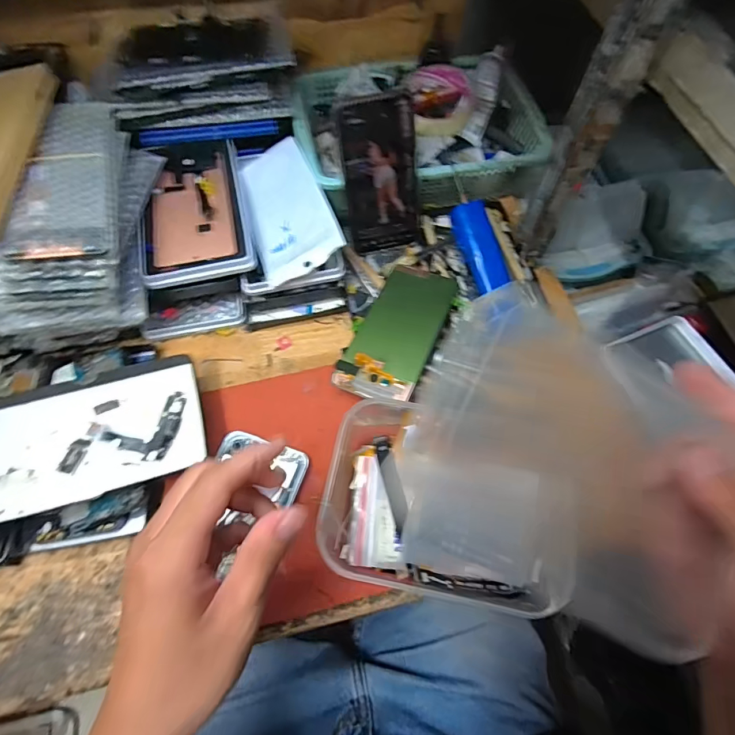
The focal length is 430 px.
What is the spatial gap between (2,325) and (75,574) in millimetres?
210

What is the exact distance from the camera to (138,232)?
40.1 centimetres

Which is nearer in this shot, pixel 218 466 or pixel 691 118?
pixel 218 466

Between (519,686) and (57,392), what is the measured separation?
1.743 feet

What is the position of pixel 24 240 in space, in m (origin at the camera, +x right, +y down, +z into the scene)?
(-0.252, -0.093, 0.316)

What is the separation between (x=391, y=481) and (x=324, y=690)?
0.278 meters

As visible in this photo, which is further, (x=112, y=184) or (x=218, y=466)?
(x=112, y=184)

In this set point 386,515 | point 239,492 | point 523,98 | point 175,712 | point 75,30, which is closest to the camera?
point 175,712

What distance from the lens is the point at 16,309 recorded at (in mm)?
356

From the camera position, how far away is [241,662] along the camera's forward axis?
21.5 centimetres

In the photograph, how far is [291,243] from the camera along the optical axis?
1.418 feet

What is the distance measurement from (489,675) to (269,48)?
67.3cm

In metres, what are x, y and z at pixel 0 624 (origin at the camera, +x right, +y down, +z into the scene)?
(-0.279, 0.195, 0.327)

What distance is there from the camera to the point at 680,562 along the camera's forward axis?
216 millimetres

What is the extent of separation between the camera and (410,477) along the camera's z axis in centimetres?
33.7

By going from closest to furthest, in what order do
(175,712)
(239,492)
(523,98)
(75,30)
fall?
(175,712) → (239,492) → (75,30) → (523,98)

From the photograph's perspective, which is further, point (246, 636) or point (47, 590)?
point (47, 590)

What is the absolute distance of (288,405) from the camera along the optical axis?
405 mm

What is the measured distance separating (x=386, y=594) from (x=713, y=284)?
1.810 ft

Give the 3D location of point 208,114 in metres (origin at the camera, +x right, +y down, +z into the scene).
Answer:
(-0.163, -0.259, 0.441)

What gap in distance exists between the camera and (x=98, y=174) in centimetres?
35.1

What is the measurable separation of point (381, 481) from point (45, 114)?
1.320 ft

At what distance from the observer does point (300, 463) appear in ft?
1.223
